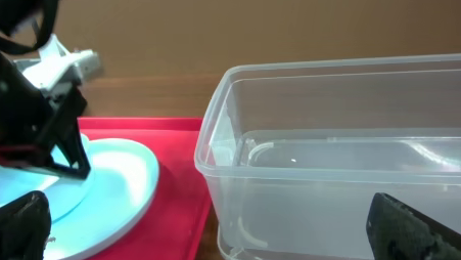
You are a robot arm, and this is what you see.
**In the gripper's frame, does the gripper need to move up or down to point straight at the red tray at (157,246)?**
Down

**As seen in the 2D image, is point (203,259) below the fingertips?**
Yes

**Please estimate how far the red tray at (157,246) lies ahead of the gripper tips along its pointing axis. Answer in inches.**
About 5.5 inches

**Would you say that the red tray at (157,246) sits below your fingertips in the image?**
Yes

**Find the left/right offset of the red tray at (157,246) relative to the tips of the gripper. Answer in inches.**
Left 1.8 inches

